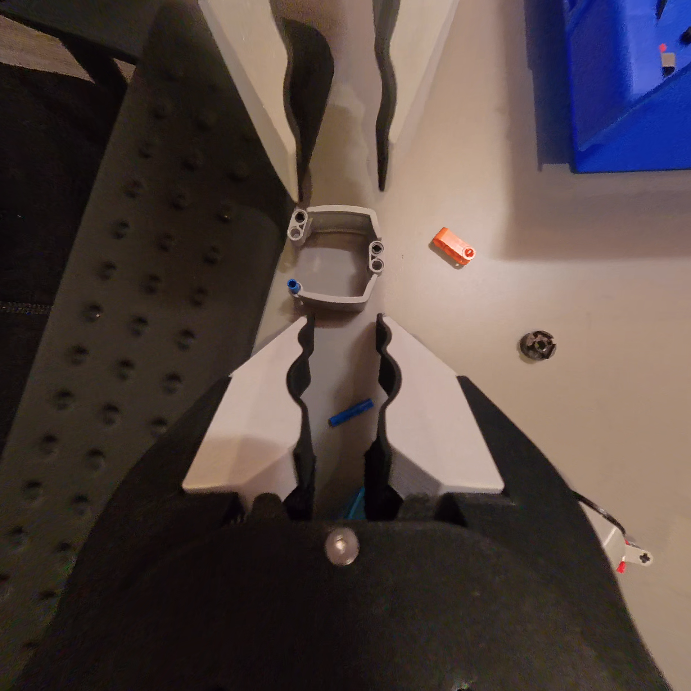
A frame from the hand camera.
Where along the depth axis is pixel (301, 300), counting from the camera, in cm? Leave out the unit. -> 15.0
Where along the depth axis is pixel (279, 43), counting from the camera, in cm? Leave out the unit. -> 9.2
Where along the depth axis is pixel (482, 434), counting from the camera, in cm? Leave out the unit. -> 7.4
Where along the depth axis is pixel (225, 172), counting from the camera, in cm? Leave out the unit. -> 14.5
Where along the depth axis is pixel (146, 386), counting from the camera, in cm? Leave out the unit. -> 13.8
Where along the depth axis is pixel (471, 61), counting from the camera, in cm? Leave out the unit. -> 16.8
